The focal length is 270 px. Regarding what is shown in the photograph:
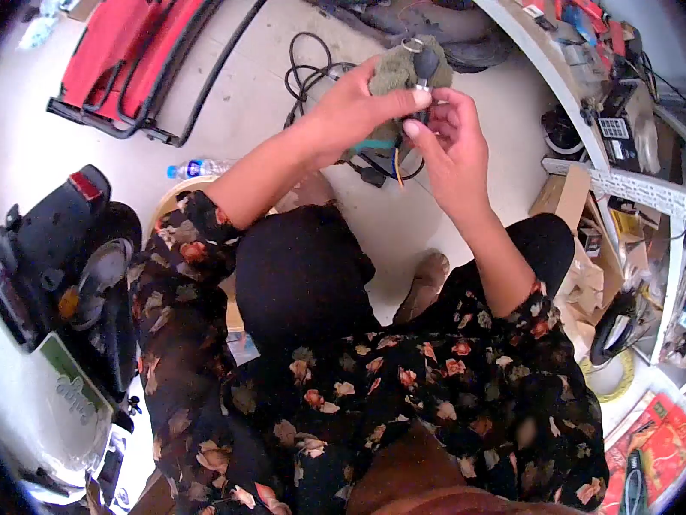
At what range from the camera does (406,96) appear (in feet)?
0.625

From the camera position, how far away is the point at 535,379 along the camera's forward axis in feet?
0.625

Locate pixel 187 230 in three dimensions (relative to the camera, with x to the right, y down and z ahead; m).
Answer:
(-0.149, -0.024, 0.219)

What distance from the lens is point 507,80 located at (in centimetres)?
55.6

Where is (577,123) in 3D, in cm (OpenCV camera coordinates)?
(54.5, -30.9, 37.0)

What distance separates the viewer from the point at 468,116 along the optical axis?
0.197 metres

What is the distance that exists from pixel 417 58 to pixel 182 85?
643mm

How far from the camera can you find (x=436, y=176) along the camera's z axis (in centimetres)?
23.1

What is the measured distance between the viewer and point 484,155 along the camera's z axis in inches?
8.33

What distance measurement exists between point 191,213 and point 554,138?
90.6 cm

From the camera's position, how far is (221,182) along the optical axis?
21.9 centimetres

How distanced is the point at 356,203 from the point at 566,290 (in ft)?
3.217

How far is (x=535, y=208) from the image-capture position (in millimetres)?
657

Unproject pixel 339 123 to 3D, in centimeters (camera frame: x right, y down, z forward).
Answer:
(-0.4, -11.1, 20.0)

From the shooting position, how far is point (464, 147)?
20.5cm
